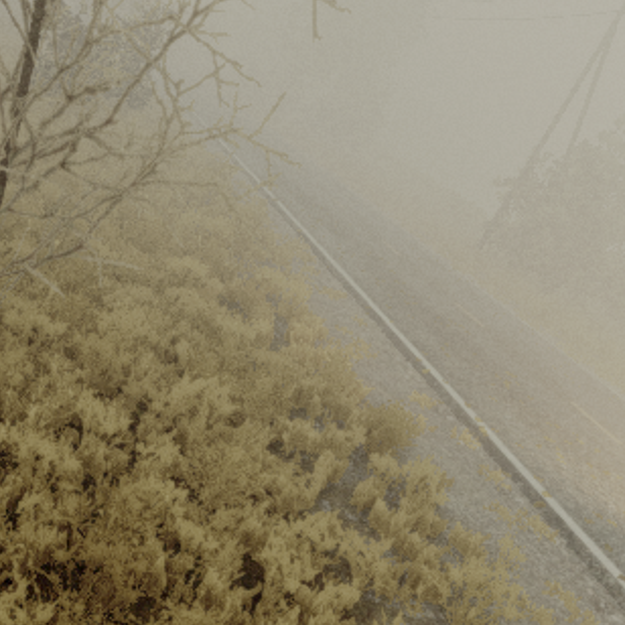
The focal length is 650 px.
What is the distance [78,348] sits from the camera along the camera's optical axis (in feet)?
21.8

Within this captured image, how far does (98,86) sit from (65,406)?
2883 mm

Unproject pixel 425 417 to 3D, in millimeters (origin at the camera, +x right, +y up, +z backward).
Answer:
(1722, -1632, -9771)

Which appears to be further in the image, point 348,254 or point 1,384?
point 348,254

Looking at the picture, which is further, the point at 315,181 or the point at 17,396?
the point at 315,181

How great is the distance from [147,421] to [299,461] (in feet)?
5.70

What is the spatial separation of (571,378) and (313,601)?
39.4 feet

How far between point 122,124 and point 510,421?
14.4 m

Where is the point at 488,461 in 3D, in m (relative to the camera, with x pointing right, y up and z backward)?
(2.53, -2.18, -9.12)

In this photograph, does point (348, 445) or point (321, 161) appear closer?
point (348, 445)

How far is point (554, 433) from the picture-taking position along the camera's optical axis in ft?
35.8

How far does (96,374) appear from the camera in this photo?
22.0 ft

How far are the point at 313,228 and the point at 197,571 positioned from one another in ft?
48.5

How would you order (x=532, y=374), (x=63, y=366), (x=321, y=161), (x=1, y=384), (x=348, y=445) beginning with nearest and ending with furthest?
(x=1, y=384), (x=63, y=366), (x=348, y=445), (x=532, y=374), (x=321, y=161)

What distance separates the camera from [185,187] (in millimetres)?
16501

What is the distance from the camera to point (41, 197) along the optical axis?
11292 mm

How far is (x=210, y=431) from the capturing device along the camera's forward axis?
6.74 m

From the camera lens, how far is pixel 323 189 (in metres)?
27.1

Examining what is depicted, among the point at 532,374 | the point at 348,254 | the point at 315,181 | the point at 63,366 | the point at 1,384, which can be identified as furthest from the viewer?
the point at 315,181

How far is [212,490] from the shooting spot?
5.64m

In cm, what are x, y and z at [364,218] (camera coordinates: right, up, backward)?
(192, 333, -2472)
